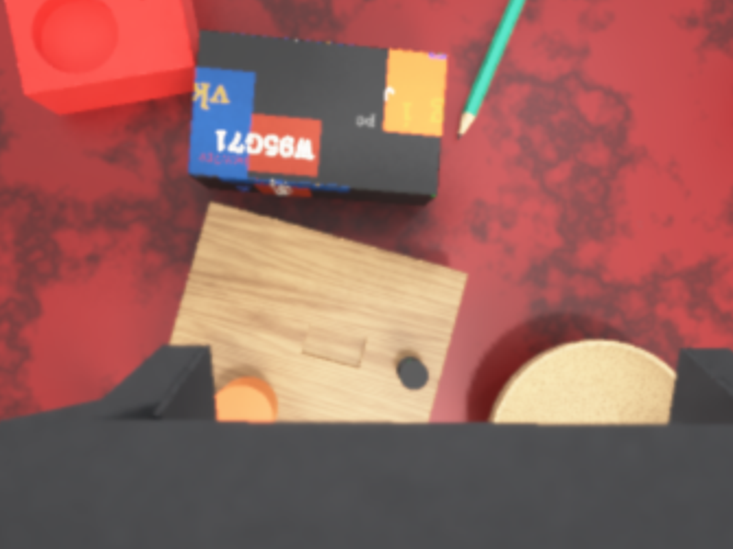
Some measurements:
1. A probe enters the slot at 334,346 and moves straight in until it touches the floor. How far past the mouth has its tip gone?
Approx. 0.5 cm
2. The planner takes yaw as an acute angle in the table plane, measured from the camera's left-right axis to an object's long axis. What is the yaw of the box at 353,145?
Approx. 4 deg
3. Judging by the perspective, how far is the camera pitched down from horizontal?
Approx. 87 deg
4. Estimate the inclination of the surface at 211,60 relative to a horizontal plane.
Approx. 0 deg
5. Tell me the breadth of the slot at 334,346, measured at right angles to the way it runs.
Approx. 1.7 cm
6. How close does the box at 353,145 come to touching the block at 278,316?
Approx. 1.3 cm
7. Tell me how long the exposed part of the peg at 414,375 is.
Approx. 1.6 cm
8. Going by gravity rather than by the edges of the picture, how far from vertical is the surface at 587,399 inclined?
Approx. 90 deg
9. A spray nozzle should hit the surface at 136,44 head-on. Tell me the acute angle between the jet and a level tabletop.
Approx. 90 deg
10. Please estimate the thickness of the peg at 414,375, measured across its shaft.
Approx. 1.5 cm
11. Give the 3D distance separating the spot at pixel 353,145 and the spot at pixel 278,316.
Approx. 9.8 cm
